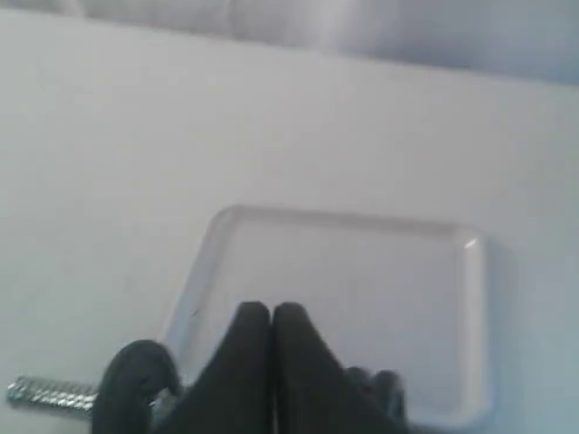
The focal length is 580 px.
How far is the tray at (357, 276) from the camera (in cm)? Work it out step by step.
Physical size: about 26.6 cm
Edges: (186, 280), (488, 334)
Size in the image = sqrt((488 - 186)^2 + (334 - 280)^2) = 307 px
Depth = focal length * physical size / size in the image = 580 * 26.6 / 307 = 50.3 cm
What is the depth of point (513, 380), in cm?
45.4
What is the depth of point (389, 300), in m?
0.510
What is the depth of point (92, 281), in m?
0.560
